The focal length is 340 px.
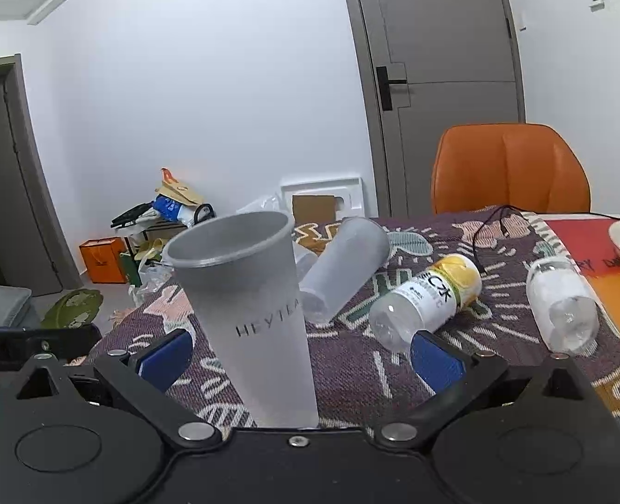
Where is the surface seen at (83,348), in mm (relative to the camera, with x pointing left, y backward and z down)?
(132, -166, 57)

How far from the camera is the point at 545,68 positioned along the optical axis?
108.6 centimetres

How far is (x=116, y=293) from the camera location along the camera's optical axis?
7.062 feet

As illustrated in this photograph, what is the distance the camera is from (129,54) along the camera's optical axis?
1.660 metres

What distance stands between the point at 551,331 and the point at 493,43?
5.622ft

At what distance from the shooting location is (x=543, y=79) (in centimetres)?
113.3

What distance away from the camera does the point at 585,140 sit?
0.919m

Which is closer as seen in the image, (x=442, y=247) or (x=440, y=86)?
(x=442, y=247)

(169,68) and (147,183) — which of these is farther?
(147,183)

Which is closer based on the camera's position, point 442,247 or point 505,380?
point 505,380

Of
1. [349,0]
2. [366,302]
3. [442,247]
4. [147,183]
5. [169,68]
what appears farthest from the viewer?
[147,183]

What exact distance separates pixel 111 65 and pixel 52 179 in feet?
3.454

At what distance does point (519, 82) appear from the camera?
1381 mm

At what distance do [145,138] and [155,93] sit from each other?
296 millimetres

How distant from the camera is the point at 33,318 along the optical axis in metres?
1.202

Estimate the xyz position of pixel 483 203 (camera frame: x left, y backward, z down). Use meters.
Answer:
(-0.445, -0.800, -0.123)

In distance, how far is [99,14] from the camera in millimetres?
1546

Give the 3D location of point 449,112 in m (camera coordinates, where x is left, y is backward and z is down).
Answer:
(-0.713, -1.547, -0.704)

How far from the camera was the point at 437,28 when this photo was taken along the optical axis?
1.373 meters

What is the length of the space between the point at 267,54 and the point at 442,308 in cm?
171.7

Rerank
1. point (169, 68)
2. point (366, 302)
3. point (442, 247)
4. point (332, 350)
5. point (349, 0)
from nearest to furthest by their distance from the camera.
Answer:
1. point (332, 350)
2. point (366, 302)
3. point (442, 247)
4. point (349, 0)
5. point (169, 68)

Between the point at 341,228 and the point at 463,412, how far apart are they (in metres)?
0.421

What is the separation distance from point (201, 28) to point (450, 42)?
1338 mm
